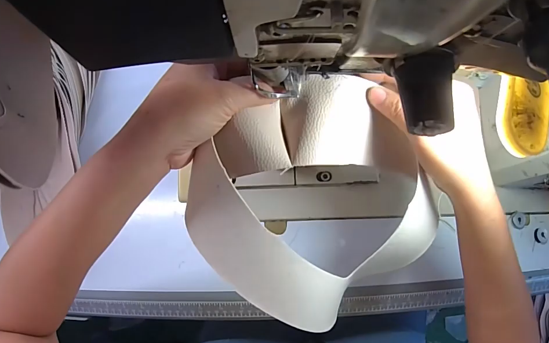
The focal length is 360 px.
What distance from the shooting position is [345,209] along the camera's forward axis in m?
0.418

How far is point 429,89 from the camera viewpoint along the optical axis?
115mm

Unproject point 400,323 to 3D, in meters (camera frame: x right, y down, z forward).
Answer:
(0.206, 0.240, 0.512)

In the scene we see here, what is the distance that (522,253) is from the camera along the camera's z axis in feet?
1.278

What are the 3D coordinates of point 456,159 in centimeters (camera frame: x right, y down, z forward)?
(12.7, -1.2, 22.7)

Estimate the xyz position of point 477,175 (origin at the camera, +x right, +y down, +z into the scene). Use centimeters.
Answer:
(14.6, -0.2, 22.8)

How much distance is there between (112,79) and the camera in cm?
49.6

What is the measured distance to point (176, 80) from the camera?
214 millimetres

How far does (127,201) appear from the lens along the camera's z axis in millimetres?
229

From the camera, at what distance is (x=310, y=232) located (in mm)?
417

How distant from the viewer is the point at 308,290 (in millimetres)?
243

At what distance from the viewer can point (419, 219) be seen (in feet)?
0.859

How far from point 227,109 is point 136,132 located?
2.27 inches
